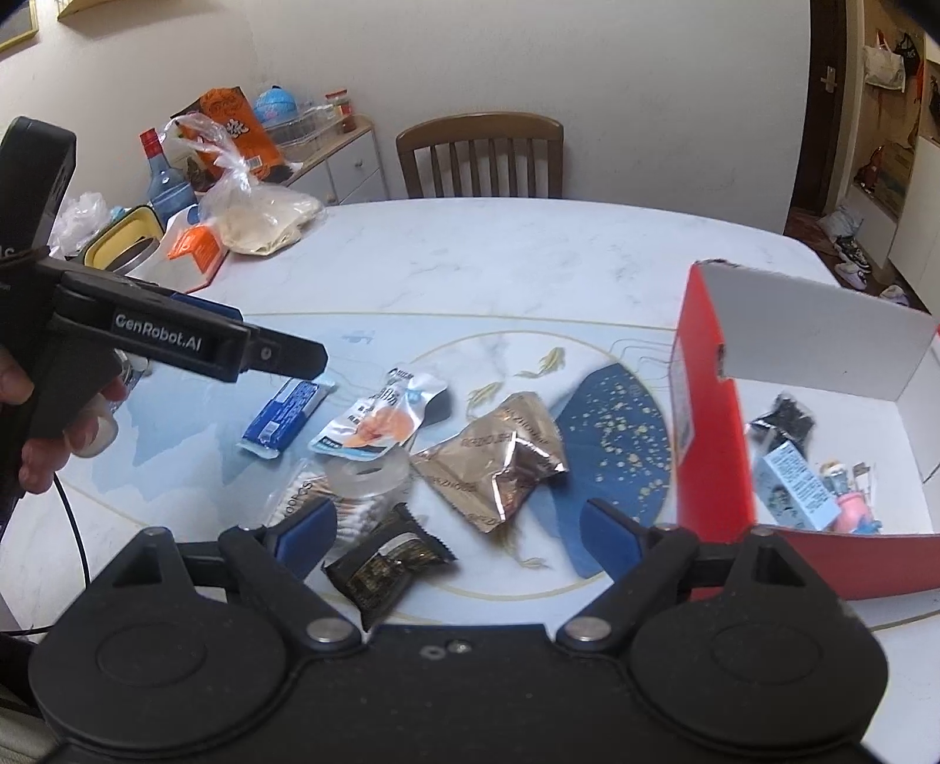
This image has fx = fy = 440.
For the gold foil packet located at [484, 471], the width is 9.5 centimetres.
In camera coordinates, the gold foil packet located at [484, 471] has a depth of 28.6 centimetres.
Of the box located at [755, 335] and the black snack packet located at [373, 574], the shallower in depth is the black snack packet.
